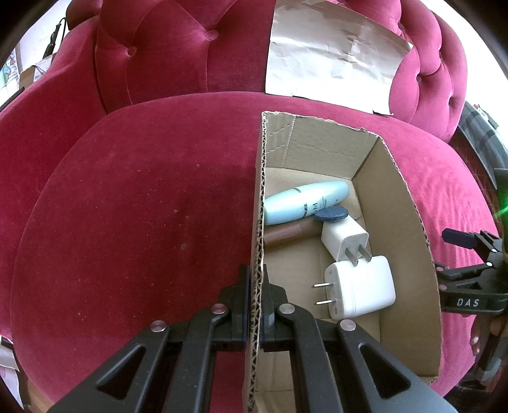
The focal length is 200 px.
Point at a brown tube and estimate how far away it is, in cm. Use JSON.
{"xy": [290, 233], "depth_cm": 14.7}
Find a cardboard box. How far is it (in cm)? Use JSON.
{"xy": [300, 149], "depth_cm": 17.6}
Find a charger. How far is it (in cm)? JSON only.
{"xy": [364, 288], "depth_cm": 11.2}
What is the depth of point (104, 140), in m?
0.241
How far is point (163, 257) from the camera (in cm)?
14.9
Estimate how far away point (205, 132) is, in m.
0.241
